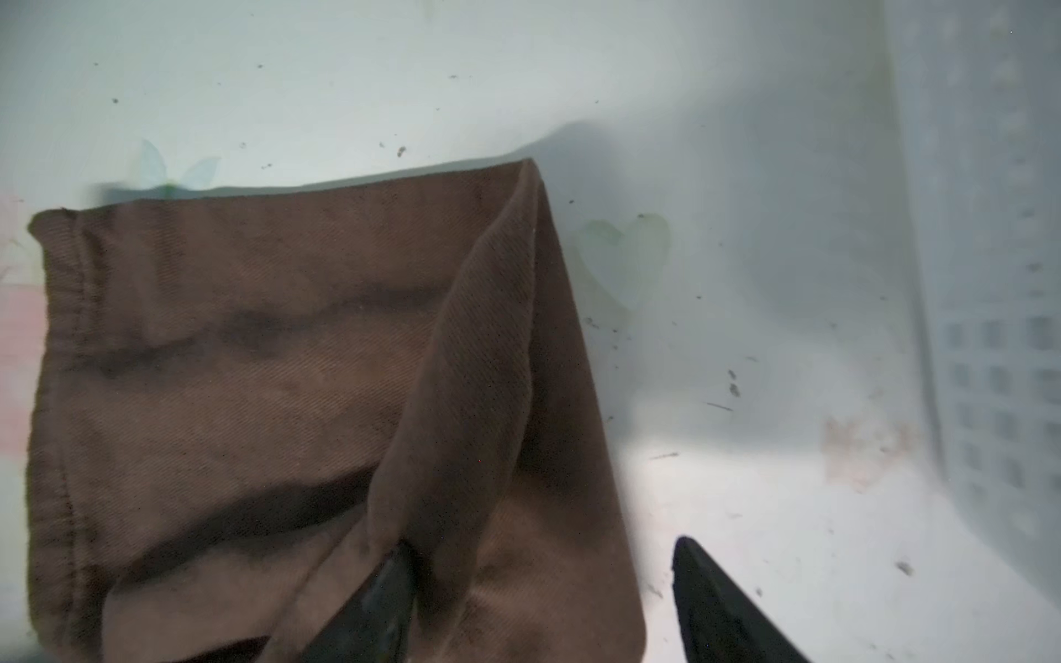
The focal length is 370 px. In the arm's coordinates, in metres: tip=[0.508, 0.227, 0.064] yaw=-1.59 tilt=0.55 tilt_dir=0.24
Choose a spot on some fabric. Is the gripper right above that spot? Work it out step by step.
Fabric: pixel (315, 390)
Spot straight below the gripper: (549, 495)
Offset right in the image: about -0.086 m
Offset up in the image: about 0.036 m
Image right, in the arm's axes = (cos(yaw), sin(yaw)) = (cos(-1.59), sin(-1.59)) = (-0.019, -1.000)
Image up, in the arm's axes = (-sin(yaw), cos(yaw)) = (1.000, -0.019)
Move = offset right * image right + offset up * image up = -0.086 * (-0.019, -1.000) + 0.036 * (1.000, -0.019) = (0.038, 0.085) m
Target = tip + move = (0.508, 0.227) + (0.038, 0.085) = (0.546, 0.312) m
Length of the move = sqrt(0.038^2 + 0.085^2) = 0.093 m
Lined up (within 0.02 m)? 0.093 >= 0.02, so no
